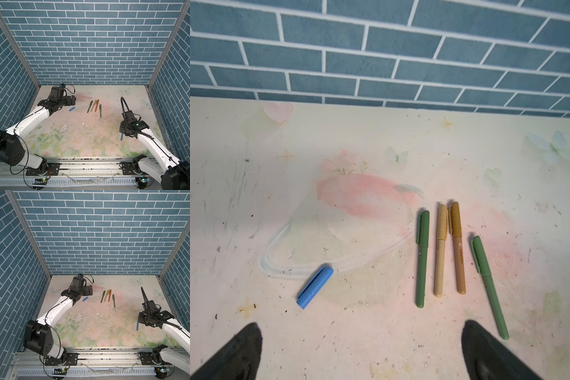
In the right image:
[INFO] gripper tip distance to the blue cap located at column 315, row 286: 0.20m.
